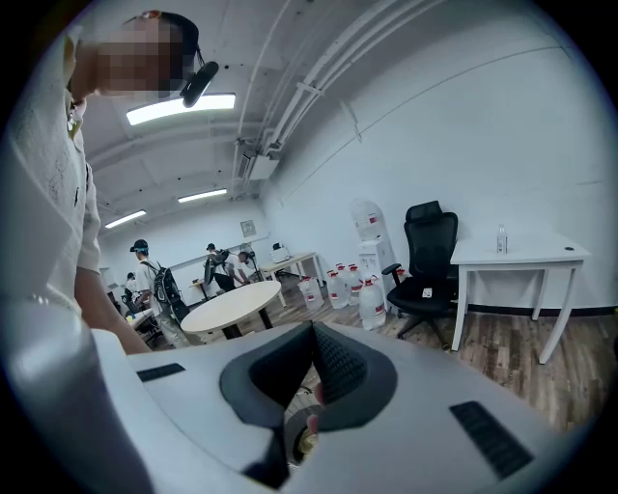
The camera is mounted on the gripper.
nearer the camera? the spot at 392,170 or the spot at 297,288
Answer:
The spot at 392,170 is nearer.
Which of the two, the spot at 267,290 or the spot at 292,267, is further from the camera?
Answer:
The spot at 292,267.
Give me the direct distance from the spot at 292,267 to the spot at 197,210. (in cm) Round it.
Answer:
That's roughly 426 centimeters.
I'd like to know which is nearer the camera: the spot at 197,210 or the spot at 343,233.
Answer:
The nearer one is the spot at 343,233.
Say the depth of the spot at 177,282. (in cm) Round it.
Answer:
About 406 centimeters.
